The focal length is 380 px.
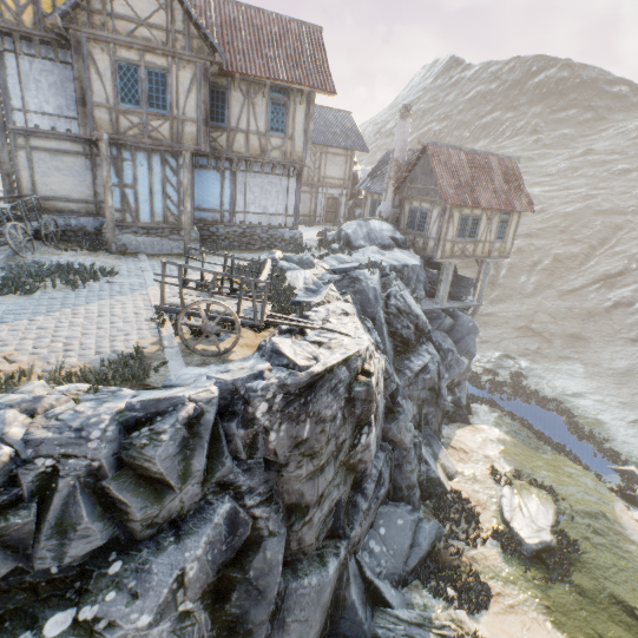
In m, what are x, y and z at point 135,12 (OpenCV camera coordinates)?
(-5.91, -9.92, 12.36)

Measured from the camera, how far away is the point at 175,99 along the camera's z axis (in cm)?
1360

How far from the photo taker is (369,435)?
28.4 ft

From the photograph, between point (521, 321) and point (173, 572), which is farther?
point (521, 321)

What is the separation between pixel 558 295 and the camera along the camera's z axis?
38.2 metres

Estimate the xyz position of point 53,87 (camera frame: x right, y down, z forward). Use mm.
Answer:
(-9578, -8398, 14078)

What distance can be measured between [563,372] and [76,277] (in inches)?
1286

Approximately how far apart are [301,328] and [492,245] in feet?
60.1

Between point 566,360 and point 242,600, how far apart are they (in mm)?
32604

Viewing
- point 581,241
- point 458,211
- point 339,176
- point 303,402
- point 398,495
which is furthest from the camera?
point 581,241

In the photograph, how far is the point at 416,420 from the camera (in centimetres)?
1547

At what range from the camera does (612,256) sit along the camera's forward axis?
40617mm

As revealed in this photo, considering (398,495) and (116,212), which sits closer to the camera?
(398,495)

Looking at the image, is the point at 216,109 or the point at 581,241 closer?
the point at 216,109

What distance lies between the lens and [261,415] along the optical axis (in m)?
6.47

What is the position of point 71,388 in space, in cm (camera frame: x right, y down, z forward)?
(-362, 102, 577)

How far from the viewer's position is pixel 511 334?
34326 millimetres

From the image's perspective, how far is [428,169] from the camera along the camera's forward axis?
67.4ft

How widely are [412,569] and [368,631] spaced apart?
261 centimetres

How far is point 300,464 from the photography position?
703cm

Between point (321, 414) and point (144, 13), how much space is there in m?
14.2

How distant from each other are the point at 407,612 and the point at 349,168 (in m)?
27.7

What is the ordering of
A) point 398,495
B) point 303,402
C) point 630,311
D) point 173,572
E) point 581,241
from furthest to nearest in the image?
point 581,241 > point 630,311 > point 398,495 > point 303,402 > point 173,572
